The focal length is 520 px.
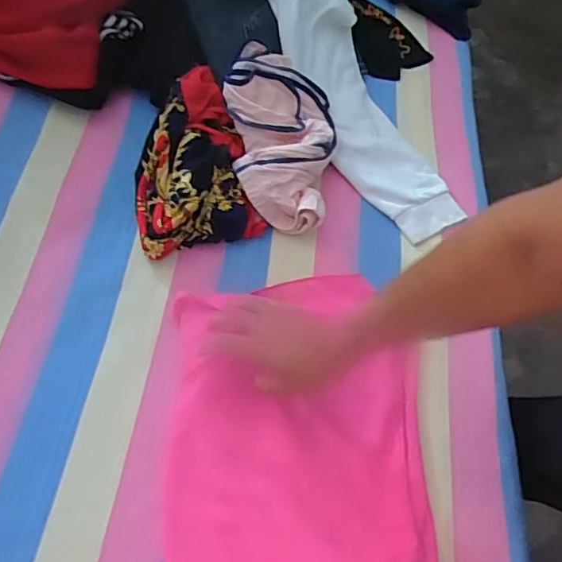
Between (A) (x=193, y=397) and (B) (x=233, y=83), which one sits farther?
(B) (x=233, y=83)

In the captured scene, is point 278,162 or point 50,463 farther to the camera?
point 278,162

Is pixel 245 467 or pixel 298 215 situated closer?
pixel 245 467

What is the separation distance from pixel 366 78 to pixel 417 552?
62.8 cm

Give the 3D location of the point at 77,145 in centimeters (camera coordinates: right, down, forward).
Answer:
(-26.4, -17.6, 67.5)

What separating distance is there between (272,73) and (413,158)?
22.4 centimetres

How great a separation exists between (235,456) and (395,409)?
17.3 centimetres

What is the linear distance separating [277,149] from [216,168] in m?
0.077

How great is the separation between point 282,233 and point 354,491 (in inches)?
12.20

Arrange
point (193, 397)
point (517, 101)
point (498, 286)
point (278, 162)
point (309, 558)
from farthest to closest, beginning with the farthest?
point (517, 101) > point (278, 162) > point (193, 397) > point (309, 558) > point (498, 286)

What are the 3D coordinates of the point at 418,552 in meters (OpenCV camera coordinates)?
(0.127, 0.252, 0.481)

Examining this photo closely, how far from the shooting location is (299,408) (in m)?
0.538

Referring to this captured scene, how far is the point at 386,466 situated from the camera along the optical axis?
524 mm

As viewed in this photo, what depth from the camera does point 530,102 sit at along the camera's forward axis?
5.051ft

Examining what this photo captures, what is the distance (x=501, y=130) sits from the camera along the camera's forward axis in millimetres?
1489

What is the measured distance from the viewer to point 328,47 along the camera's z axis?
731mm

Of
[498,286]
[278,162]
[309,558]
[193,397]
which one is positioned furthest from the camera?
[278,162]

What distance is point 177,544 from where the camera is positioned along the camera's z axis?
0.473 meters

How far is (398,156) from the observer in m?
0.715

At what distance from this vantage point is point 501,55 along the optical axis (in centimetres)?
159.7

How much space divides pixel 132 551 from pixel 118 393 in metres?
0.154

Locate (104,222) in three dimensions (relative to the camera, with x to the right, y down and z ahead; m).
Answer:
(-0.221, -0.073, 0.652)

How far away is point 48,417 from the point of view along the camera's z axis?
541 millimetres
